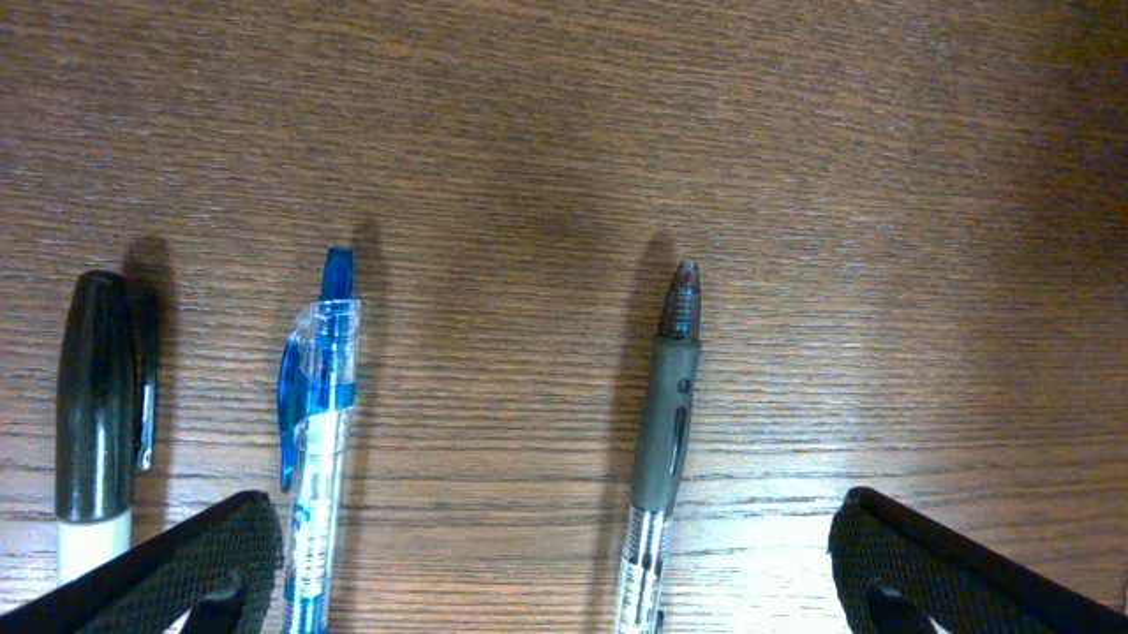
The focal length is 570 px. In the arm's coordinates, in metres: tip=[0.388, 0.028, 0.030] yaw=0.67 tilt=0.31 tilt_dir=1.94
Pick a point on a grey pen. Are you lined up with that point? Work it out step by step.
Grey pen: pixel (670, 414)
Going straight down, the gripper lands at: (545, 434)
Gap right in the picture ≈ 0.026 m
Gap up in the picture ≈ 0.007 m
Picture right, in the arm's axes = (cos(yaw), sin(yaw)) = (cos(0.67), sin(0.67)) = (0.784, 0.621)
Picture up, in the arm's axes = (-sin(yaw), cos(yaw)) = (-0.621, 0.784)
Move = gap right * picture right + gap up * picture up = 0.026 * (0.784, 0.621) + 0.007 * (-0.621, 0.784) = (0.016, 0.022) m
Target = tip + move = (0.388, 0.028) + (0.016, 0.022) = (0.404, 0.050) m
Distance to move = sqrt(0.016^2 + 0.022^2) = 0.027 m
Lined up (within 0.02 m)? 0.027 >= 0.02, so no
